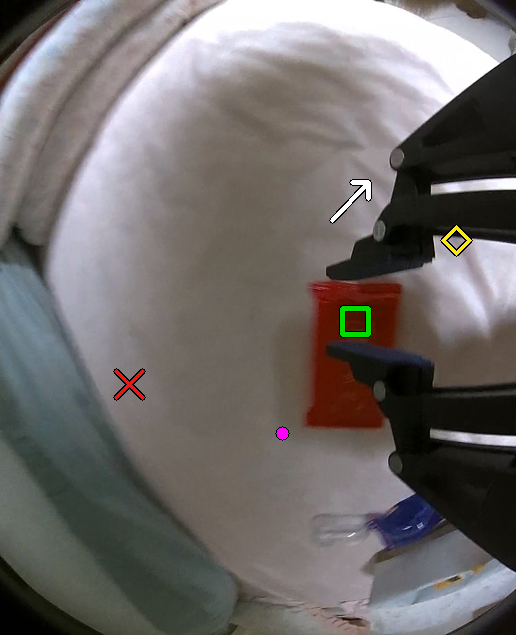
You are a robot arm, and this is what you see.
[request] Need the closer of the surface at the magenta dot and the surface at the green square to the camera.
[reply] The surface at the green square
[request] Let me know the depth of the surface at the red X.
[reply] 25.0 centimeters
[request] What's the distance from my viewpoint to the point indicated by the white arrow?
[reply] 13.9 centimeters
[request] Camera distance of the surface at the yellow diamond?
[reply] 12.4 centimeters
